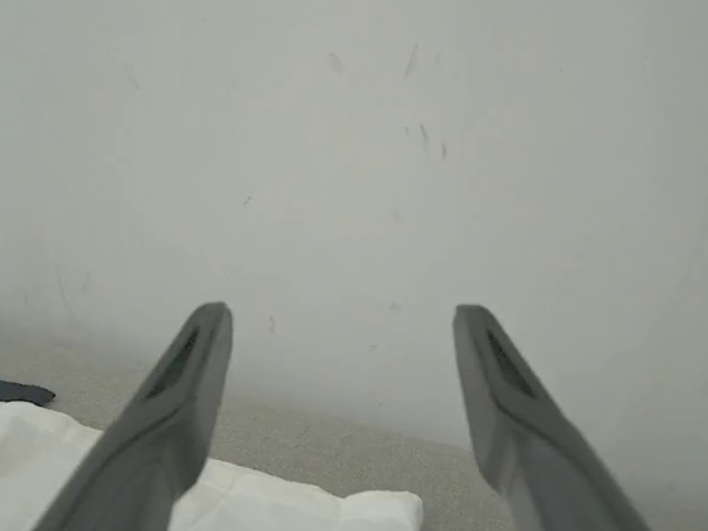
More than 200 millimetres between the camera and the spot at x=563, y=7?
yes
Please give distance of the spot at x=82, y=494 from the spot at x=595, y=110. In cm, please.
The distance is about 42 centimetres.
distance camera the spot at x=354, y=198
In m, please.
About 0.50 metres.
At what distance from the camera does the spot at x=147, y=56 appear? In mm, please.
Around 502 millimetres.
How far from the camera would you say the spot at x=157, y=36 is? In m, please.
Somewhere near 0.49 metres.
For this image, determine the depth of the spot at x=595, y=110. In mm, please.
I'd estimate 409 millimetres.
